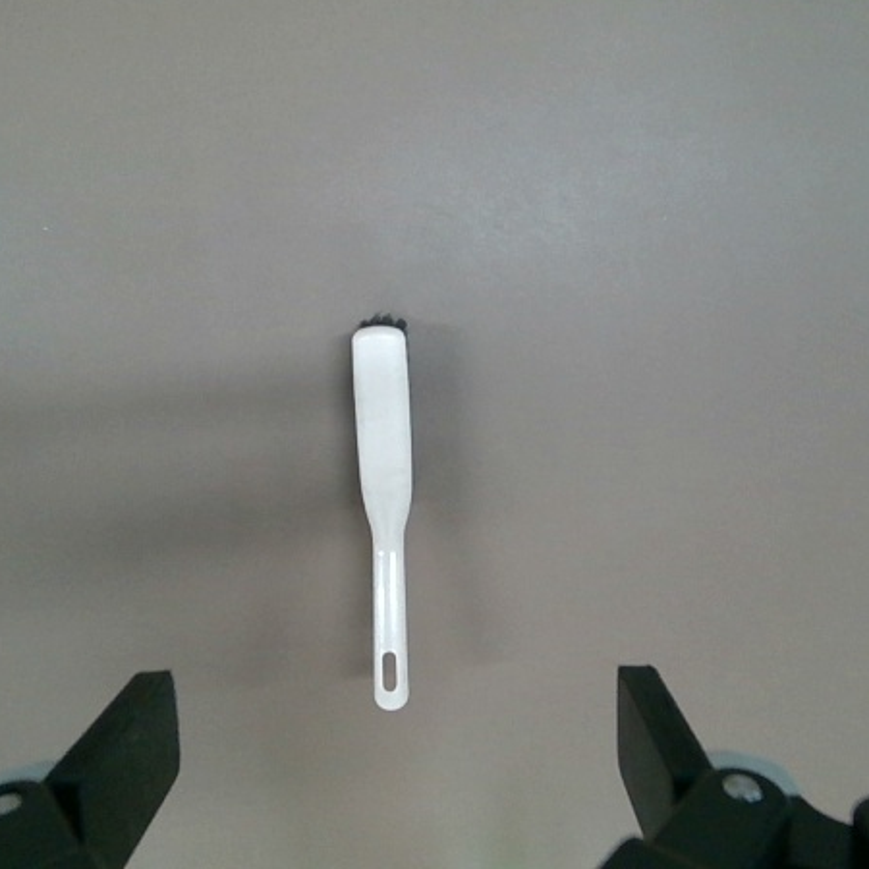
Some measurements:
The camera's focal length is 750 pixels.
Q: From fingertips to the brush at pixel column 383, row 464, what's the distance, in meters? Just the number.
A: 0.398
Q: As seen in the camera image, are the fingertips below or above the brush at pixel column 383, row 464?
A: below
